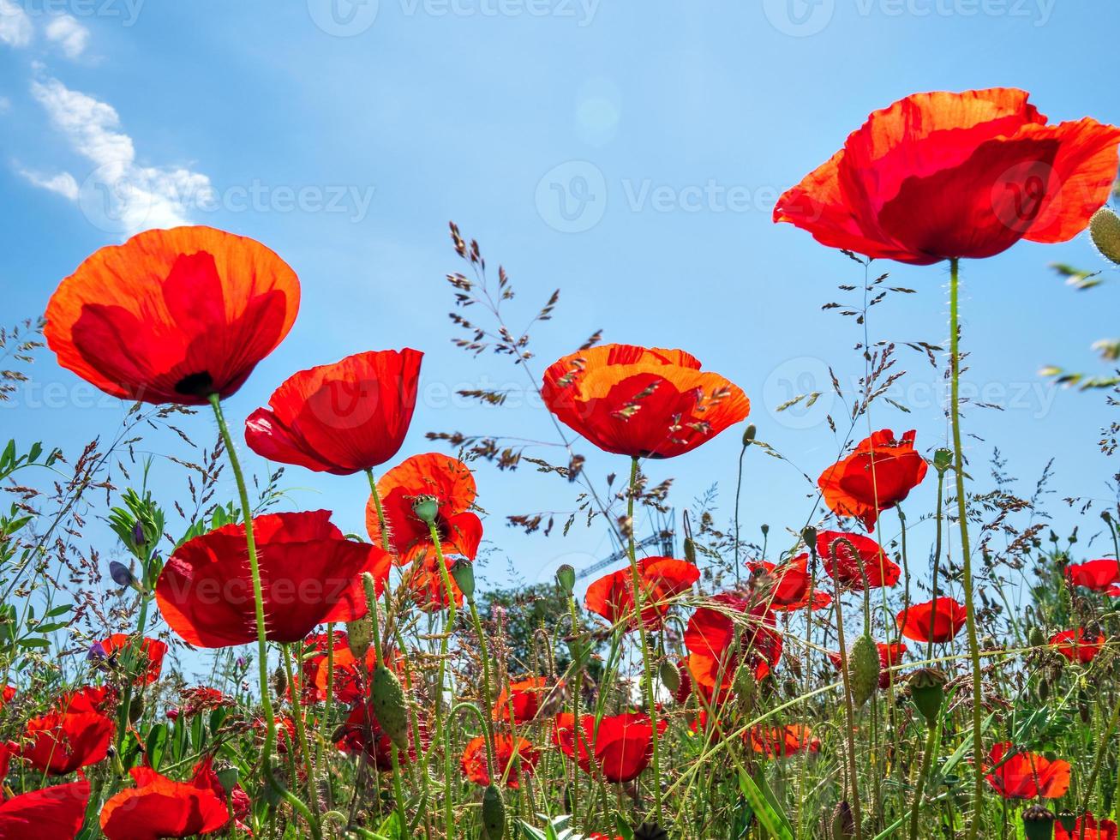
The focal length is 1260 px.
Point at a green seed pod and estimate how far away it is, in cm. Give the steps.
Pixel: (390, 705)
Edge pixels: (379, 662), (402, 748)
Span in pixels = √((402 − 379)² + (748 − 662)²) = 89 px
Physical span ≈ 2.4 cm
Distance = focal length × physical span ÷ span in pixels = 1260 × 2.4 ÷ 89 = 34.0 cm
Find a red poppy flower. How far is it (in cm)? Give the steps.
Pixel: (172, 315)
Edge pixels: (47, 337), (298, 292)
Span in pixels = √((298 − 47)² + (337 − 292)²) = 255 px
Physical span ≈ 7.4 cm
Distance = focal length × physical span ÷ span in pixels = 1260 × 7.4 ÷ 255 = 36.6 cm
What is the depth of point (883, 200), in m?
0.360
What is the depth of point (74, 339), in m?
0.367
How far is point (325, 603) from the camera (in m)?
0.386
